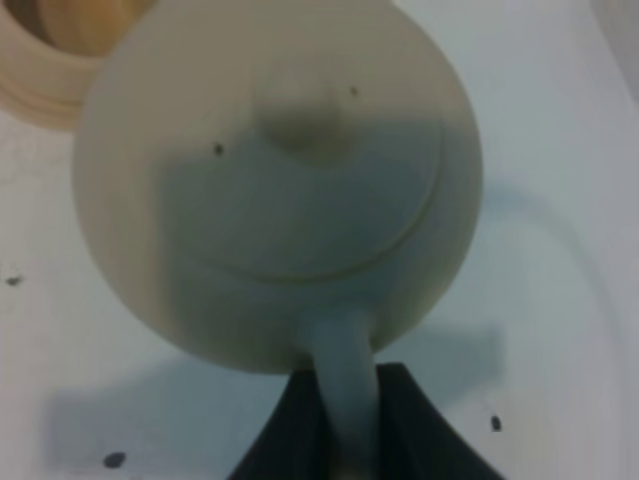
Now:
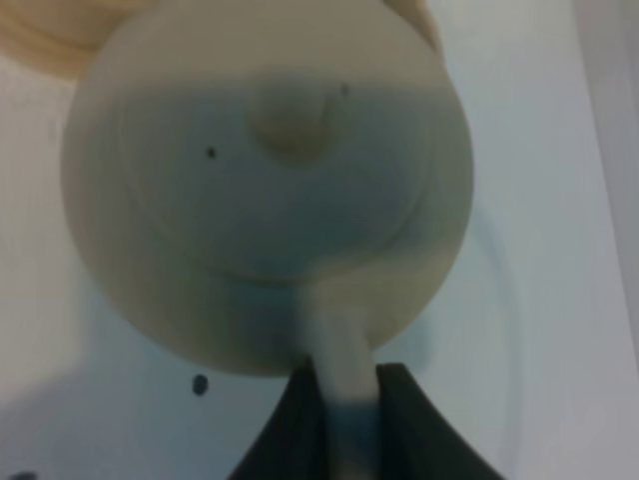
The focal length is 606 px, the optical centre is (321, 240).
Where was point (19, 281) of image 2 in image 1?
[79, 294]
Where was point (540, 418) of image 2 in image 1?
[613, 348]
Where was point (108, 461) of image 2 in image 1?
[180, 430]
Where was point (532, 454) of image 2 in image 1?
[611, 384]
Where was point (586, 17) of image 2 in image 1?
out of view
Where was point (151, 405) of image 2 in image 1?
[208, 380]
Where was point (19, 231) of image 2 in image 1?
[71, 255]
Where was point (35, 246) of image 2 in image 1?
[86, 265]
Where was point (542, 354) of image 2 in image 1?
[601, 284]
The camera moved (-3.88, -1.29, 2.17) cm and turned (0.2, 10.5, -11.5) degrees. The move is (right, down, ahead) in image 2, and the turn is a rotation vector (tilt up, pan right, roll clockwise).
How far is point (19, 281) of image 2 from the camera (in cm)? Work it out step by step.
In image 1: (79, 294)
Lens distortion: small
Corrected for the turn = (79, 294) rotated by (-0.2, -10.5, 11.5) degrees = (-68, 235)
Parallax in x = -68 - 19 = -87 px
Pixels from centre = -68 - 321 = -389 px
Depth = (focal length × move right - pixels from centre × move ahead) / parallax = (606 × (-3.88) - (-389) × 2.17) / (-87) = (-2351.28 - (-844.13)) / (-87) = -1507.15 / (-87) = 17.3 cm
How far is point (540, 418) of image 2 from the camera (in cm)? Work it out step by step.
In image 1: (613, 348)
Lens distortion: small
Corrected for the turn = (613, 348) rotated by (-0.2, -10.5, 11.5) degrees = (462, 385)
Parallax in x = 462 - 540 = -78 px
Pixels from centre = 462 - 321 = 141 px
Depth = (focal length × move right - pixels from centre × move ahead) / parallax = (606 × (-3.88) - 141 × 2.17) / (-78) = (-2351.28 - 305.97) / (-78) = -2657.25 / (-78) = 34.1 cm
